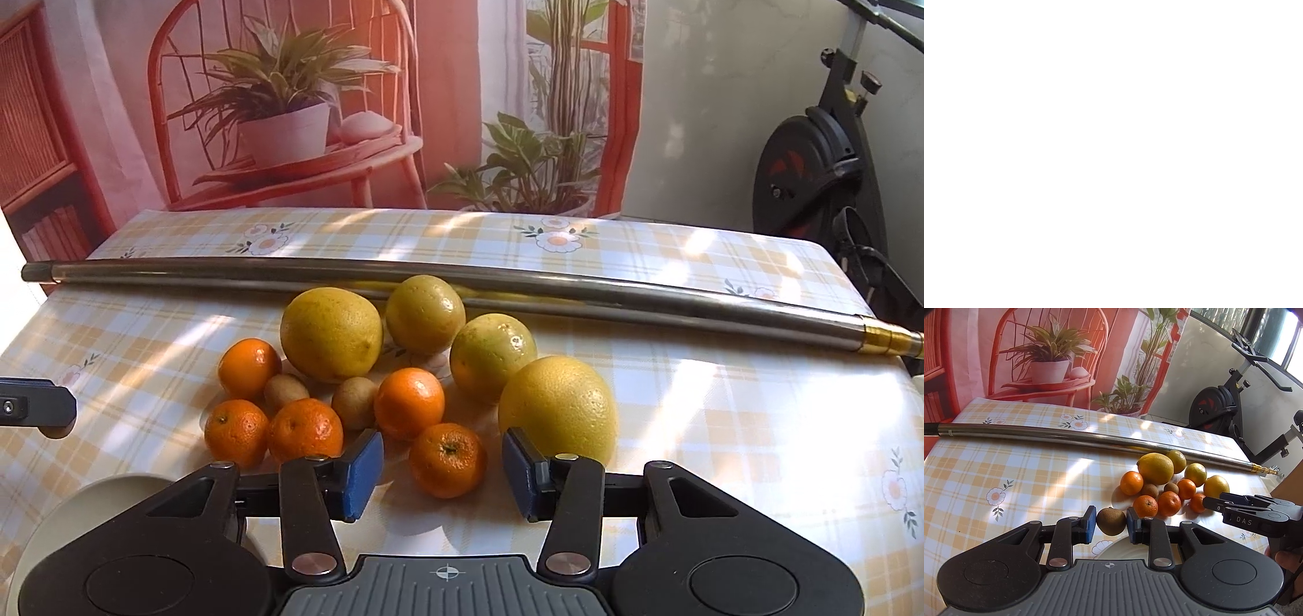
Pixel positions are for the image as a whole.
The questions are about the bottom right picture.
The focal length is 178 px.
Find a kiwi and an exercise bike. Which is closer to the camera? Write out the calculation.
Kiwi: at (1111, 522), depth ≈ 13.7 cm
Exercise bike: at (1229, 402), depth ≈ 95.1 cm
Comparison: 13.7 < 95.1
Answer: kiwi
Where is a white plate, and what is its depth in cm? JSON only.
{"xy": [1125, 549], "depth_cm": 20.2}
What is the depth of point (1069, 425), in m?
0.373
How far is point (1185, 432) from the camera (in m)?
0.495
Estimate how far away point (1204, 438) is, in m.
0.503
